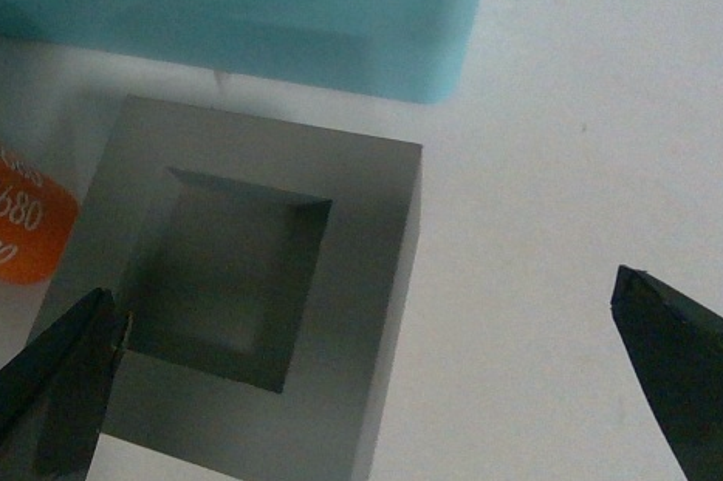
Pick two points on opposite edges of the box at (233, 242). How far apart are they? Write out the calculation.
Physical size ≈ 8.9 cm
Edge pixels: (189, 460), (259, 117)
Size in the image = √((259 − 189)² + (460 − 117)²) = 350 px
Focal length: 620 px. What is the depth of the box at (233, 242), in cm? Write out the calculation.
Depth = focal length × physical size / size in the image = 620 × 8.9 / 350 = 15.8 cm
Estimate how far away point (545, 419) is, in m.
0.20
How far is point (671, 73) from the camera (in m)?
0.25
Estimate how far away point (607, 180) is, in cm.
23.3
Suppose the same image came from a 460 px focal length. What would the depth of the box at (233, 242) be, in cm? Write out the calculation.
Depth = focal length × physical size / size in the image = 460 × 8.9 / 350 = 11.7 cm
